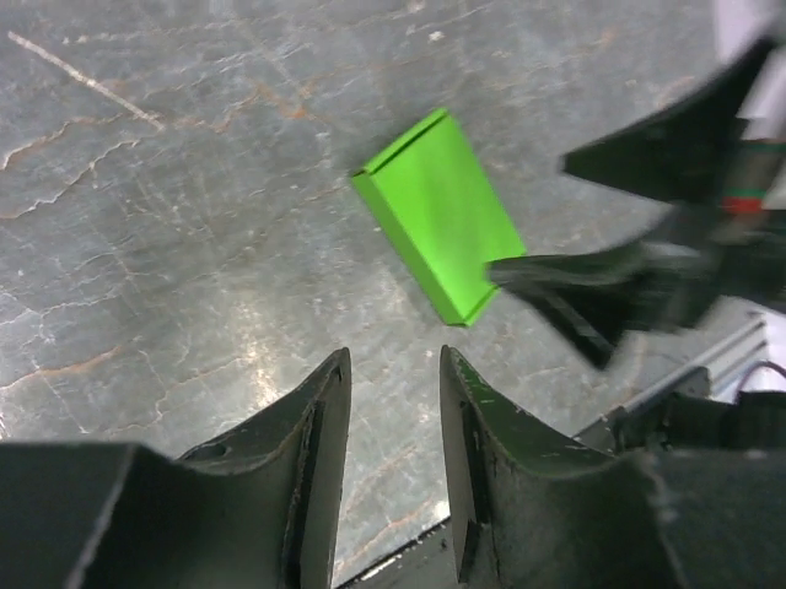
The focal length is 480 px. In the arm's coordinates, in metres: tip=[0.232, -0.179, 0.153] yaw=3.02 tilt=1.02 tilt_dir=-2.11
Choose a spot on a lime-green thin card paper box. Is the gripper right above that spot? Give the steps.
Lime-green thin card paper box: at (430, 195)
Going straight down, the gripper lands at: (249, 336)
Gap right in the picture ≈ 0.110 m
Gap up in the picture ≈ 0.089 m
Picture right, in the arm's axes = (cos(yaw), sin(yaw)) = (cos(3.02), sin(3.02)) = (-0.993, 0.121)
Picture up, in the arm's axes = (-sin(yaw), cos(yaw)) = (-0.121, -0.993)
Move = gap right * picture right + gap up * picture up = 0.110 * (-0.993, 0.121) + 0.089 * (-0.121, -0.993) = (-0.120, -0.075) m
New position = tip + move = (0.232, -0.179) + (-0.120, -0.075) = (0.112, -0.254) m
Distance to move = sqrt((-0.120)^2 + (-0.075)^2) = 0.142 m
Lined up (within 0.02 m)? 0.142 >= 0.02, so no
